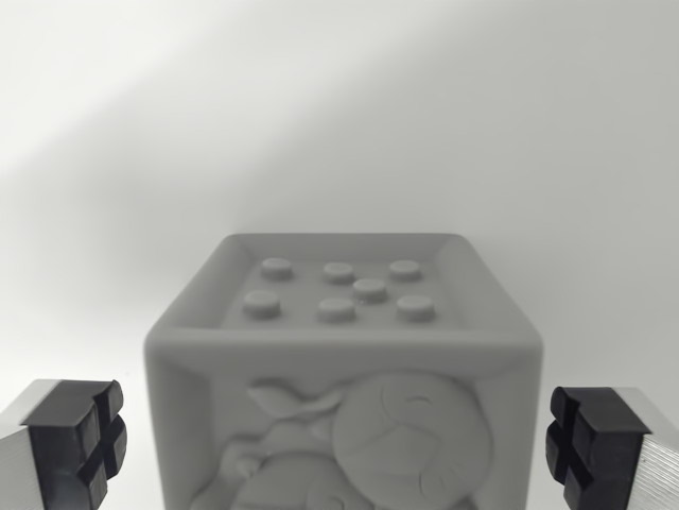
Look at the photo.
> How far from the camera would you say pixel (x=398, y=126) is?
approximately 0.11 meters
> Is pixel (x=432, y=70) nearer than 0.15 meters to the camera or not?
yes
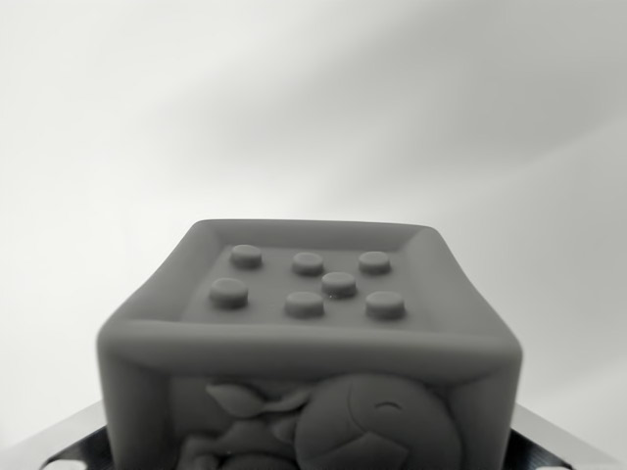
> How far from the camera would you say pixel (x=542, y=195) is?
approximately 0.25 meters
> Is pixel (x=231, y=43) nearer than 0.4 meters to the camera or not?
yes
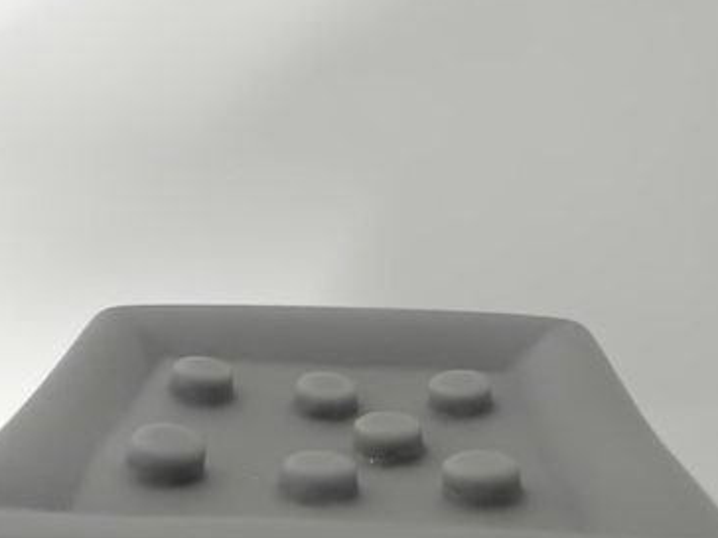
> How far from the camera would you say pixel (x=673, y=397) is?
approximately 0.16 meters
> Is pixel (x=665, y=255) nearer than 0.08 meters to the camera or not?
no
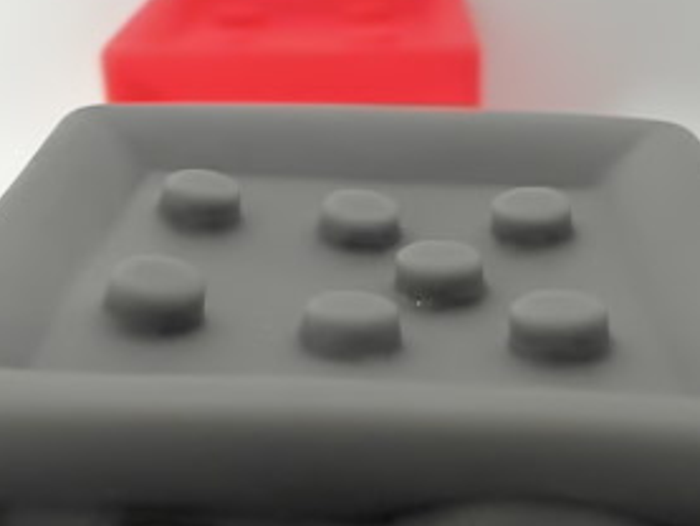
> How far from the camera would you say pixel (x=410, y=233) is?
approximately 0.09 meters
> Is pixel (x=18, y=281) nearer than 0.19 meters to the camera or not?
yes
